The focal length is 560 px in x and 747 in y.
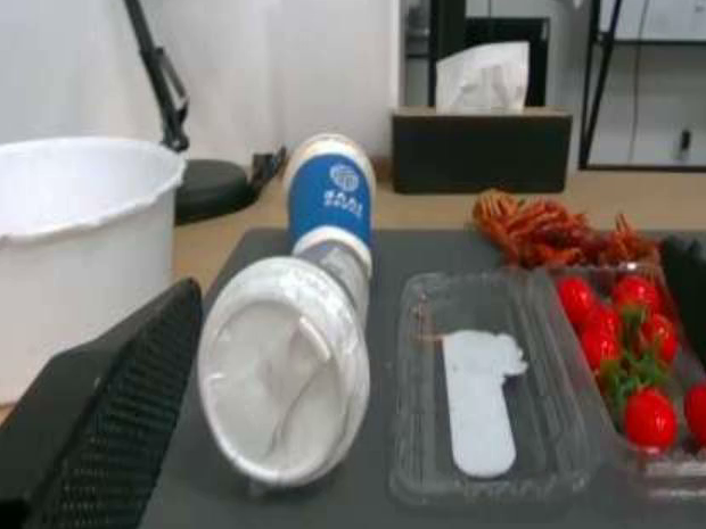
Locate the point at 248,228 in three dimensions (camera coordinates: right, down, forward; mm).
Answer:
(-116, -31, 629)

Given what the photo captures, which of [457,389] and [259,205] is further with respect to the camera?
[259,205]

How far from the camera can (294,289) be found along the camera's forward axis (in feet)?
0.88

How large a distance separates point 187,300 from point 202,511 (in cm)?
19.6

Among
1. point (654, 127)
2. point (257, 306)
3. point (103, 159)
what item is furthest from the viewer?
point (654, 127)

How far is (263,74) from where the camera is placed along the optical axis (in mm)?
800

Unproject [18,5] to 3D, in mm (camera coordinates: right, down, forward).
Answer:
(-481, -281, 807)

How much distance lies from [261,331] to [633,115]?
9.581ft

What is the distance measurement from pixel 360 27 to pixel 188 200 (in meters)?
0.28

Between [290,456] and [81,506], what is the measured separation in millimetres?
204

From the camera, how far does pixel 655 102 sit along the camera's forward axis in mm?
2700

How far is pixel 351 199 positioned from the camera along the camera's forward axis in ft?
1.59

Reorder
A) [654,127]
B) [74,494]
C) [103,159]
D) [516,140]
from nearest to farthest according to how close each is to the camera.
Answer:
[74,494] < [103,159] < [516,140] < [654,127]

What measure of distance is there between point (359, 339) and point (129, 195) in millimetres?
302

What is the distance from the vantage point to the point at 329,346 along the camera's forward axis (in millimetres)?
259

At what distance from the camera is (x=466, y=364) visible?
37.4 centimetres

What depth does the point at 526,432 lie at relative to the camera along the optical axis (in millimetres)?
314

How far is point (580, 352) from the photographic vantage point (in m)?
0.33

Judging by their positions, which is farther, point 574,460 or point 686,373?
point 686,373

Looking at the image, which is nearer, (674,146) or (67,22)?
(67,22)

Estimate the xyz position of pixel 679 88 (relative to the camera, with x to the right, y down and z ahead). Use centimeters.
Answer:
(163.2, -66.1, 266.7)

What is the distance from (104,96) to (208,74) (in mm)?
161

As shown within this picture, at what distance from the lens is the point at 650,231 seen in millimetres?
593
